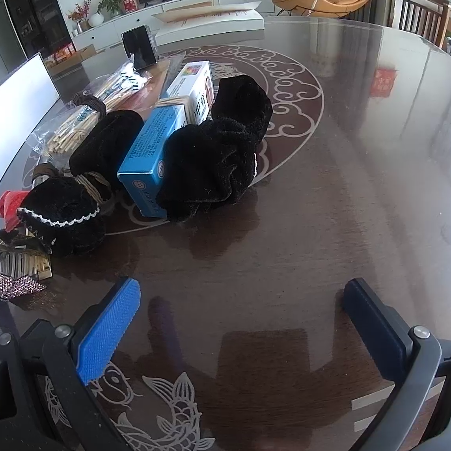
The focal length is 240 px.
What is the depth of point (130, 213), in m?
0.153
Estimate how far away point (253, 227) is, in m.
0.139
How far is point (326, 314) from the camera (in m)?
0.108
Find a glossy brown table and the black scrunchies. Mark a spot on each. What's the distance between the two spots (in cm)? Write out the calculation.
Glossy brown table: pixel (393, 174), depth ~ 15.0 cm
Black scrunchies: pixel (216, 159), depth ~ 11.1 cm
Offset in the image plane ~ 12.3 cm
Depth offset = 15.0 - 11.1 = 3.9 cm
Total distance = sqrt(offset in the image plane**2 + depth offset**2) = sqrt(12.3**2 + 3.9**2) = 12.9 cm
